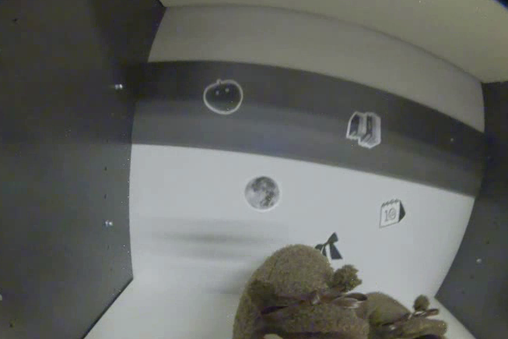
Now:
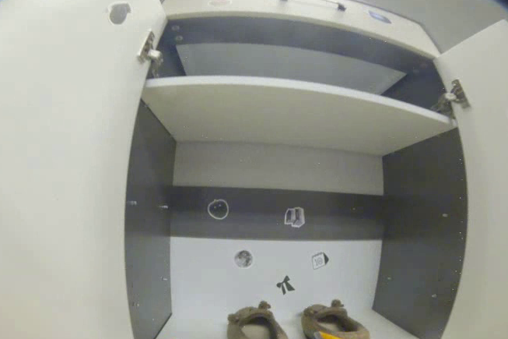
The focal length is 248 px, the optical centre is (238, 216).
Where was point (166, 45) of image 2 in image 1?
out of view
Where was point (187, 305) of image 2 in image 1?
[157, 267]
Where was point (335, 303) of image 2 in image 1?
[421, 304]
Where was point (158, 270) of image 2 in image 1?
[89, 205]
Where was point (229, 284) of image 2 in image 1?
[234, 236]
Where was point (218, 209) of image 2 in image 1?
[224, 96]
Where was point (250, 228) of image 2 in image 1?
[281, 138]
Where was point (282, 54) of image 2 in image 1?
out of view
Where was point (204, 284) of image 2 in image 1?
[187, 233]
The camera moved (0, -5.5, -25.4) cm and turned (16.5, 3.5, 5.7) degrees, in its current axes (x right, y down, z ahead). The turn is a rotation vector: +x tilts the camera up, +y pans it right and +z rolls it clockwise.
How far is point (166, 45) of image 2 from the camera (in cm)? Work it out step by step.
In image 1: out of view, so can't triangulate
Estimated depth ≈ 31.6 cm
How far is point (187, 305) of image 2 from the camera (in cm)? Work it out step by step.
In image 1: (157, 267)
Lens distortion: too large to triangulate
Estimated depth ≈ 53.6 cm
